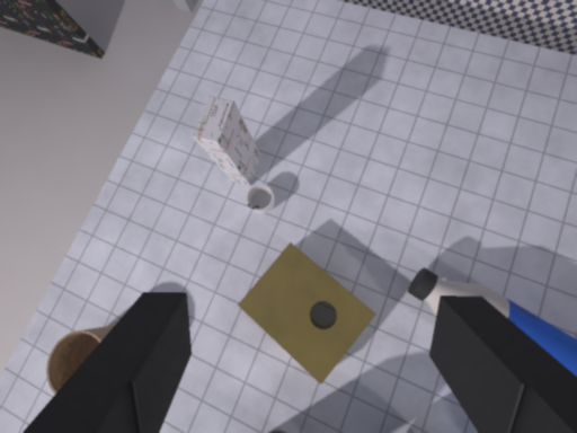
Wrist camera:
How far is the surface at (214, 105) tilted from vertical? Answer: 90 degrees
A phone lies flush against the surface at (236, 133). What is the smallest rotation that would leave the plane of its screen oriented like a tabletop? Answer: 90 degrees
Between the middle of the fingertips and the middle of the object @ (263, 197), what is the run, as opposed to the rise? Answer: 12.9 centimetres
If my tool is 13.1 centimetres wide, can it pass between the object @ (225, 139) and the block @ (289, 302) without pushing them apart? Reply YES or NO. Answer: NO
